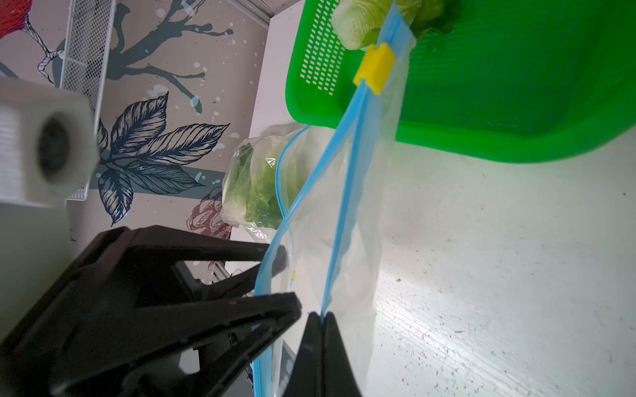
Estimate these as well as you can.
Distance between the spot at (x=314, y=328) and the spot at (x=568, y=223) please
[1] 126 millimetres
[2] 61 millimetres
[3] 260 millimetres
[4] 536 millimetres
3
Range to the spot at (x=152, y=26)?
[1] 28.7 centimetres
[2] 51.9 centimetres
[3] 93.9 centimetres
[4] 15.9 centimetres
2
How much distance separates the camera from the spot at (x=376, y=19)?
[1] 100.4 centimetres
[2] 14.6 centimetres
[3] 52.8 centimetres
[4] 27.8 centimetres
4
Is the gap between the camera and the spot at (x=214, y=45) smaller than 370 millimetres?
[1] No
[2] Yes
1
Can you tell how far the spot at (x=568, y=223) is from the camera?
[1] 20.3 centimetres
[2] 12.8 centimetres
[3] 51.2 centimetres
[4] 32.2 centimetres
1
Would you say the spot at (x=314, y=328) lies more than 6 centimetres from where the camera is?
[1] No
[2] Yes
2
